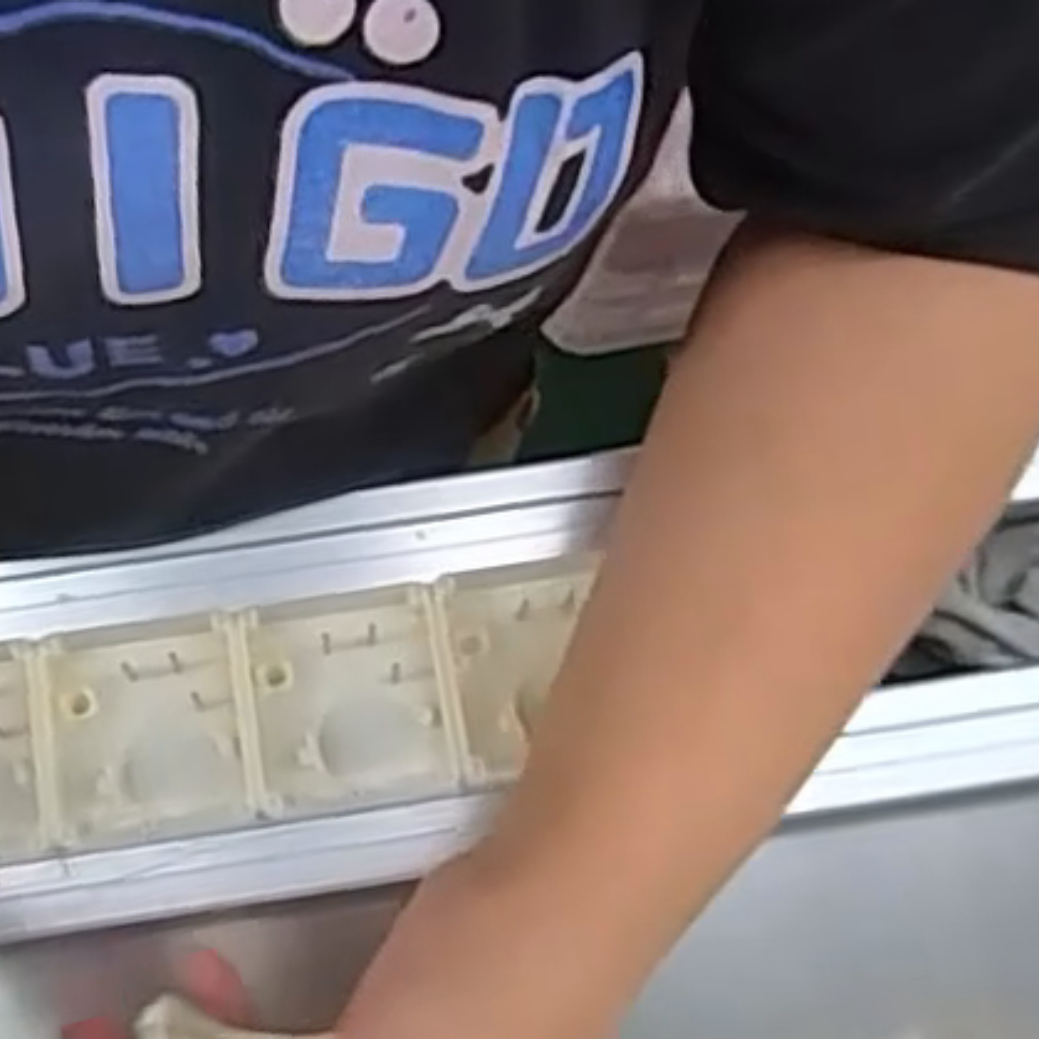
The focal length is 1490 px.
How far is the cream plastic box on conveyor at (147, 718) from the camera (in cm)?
37.2
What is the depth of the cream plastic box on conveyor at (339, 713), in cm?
37.5
